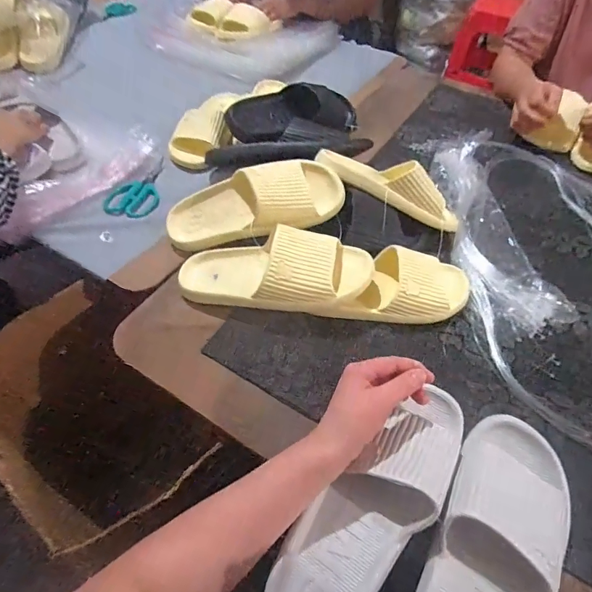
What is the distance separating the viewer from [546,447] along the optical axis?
1.434 feet

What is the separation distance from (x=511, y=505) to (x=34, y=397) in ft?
1.989

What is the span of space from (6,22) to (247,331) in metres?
0.941

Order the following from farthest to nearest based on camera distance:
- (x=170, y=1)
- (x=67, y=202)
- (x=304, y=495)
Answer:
(x=170, y=1), (x=67, y=202), (x=304, y=495)

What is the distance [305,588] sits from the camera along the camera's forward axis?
371 millimetres

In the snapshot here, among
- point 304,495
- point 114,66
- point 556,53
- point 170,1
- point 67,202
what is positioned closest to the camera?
point 304,495

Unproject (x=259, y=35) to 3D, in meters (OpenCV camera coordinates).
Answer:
(-0.090, -0.642, 1.022)

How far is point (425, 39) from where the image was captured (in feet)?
7.419

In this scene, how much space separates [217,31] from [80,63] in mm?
357

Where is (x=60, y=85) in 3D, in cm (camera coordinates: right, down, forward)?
(-56.3, -50.3, 99.4)

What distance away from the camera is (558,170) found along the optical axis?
776mm

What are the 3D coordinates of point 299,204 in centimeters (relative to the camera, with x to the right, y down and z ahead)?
(0.6, -12.7, 57.4)

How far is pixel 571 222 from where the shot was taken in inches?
28.03

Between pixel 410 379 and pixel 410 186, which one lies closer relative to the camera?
pixel 410 379

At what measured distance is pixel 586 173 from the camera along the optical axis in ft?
2.562

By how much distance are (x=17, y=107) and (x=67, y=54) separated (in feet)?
1.119

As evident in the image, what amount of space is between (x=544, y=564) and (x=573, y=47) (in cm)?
106.5

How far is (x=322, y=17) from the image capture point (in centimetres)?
111.9

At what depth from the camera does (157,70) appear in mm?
1259

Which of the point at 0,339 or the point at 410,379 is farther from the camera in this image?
the point at 0,339

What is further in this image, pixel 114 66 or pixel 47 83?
pixel 114 66

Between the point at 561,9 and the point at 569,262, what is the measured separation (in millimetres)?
659

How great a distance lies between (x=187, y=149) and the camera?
76.4cm
